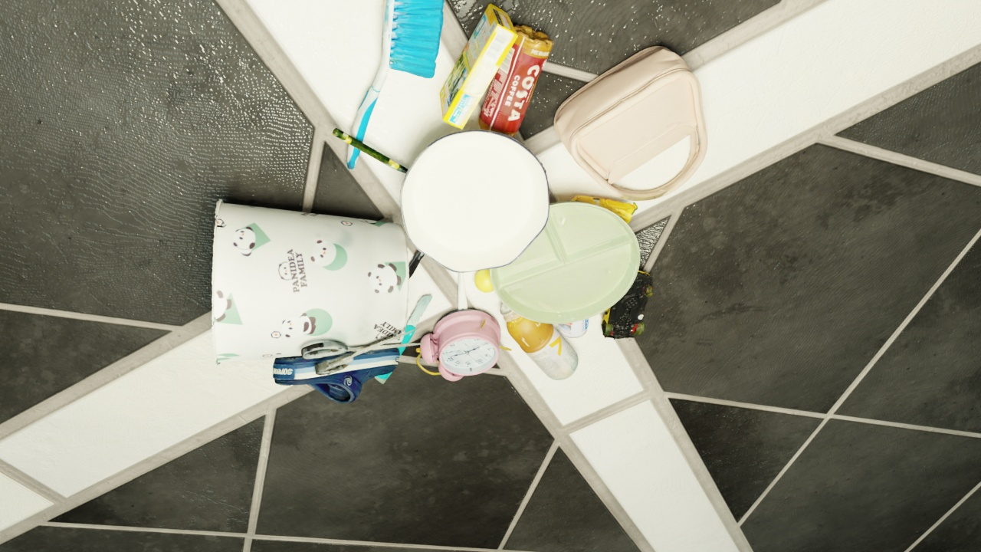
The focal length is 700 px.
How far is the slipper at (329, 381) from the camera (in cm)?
110.8
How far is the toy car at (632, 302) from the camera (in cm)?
120.8
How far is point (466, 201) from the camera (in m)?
0.94
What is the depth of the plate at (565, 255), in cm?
107.8
